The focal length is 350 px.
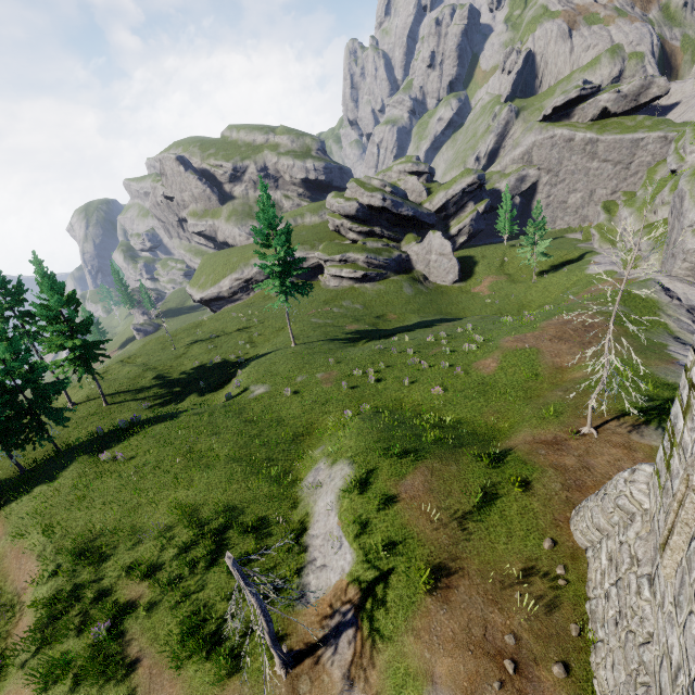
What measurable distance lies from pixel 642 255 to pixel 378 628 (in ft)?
146

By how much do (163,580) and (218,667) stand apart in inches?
173

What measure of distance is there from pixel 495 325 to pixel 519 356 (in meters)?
10.8

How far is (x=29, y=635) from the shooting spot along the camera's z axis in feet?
41.1

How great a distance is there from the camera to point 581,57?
73.6 m

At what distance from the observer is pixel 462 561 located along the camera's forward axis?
10422mm

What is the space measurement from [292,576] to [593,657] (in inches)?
346

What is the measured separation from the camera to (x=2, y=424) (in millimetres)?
20219

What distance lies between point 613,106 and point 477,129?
87.7 feet

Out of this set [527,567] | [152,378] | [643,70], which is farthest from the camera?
[643,70]

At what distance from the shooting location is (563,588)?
31.2ft

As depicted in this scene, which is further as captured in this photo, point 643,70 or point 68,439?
point 643,70

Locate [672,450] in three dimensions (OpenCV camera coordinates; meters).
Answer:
(6.36, 2.01, 6.79)

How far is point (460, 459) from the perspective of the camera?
46.5 ft

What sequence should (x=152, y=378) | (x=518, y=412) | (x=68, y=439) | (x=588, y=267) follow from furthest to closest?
(x=588, y=267), (x=152, y=378), (x=68, y=439), (x=518, y=412)

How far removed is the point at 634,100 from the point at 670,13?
1430 inches

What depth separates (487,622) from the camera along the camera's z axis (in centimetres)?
899

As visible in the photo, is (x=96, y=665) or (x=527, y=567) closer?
(x=527, y=567)

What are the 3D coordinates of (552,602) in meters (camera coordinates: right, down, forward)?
(5.45, 6.78, 9.25)

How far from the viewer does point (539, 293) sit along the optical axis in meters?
46.9

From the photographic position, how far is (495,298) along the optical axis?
5053cm

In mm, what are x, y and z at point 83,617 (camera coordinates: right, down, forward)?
(-9779, 9980, 12852)

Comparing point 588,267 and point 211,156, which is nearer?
point 588,267
